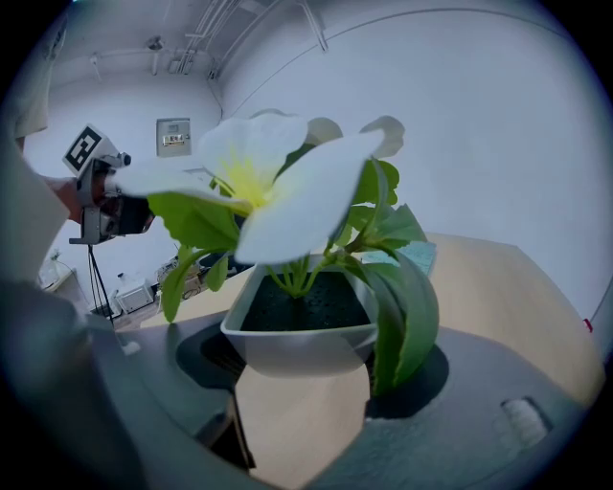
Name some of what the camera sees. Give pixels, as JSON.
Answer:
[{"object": "potted plant", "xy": [300, 330]}]

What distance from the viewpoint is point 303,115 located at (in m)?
0.844

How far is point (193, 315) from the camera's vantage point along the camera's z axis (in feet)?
0.802

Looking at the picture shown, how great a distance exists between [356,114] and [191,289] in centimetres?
236.4

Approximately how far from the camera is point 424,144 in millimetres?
498

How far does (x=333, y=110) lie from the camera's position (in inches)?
27.87

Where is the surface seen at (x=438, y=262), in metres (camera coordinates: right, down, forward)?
(0.385, 0.060, 0.339)

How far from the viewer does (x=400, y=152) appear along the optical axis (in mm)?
588

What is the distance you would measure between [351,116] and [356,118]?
0.113 ft

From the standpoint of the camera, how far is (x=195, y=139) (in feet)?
4.492

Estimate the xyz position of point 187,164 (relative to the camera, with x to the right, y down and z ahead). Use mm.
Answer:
(-1526, -996, 1397)

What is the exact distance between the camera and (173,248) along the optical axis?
153.4 centimetres

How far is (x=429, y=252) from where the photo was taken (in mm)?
342
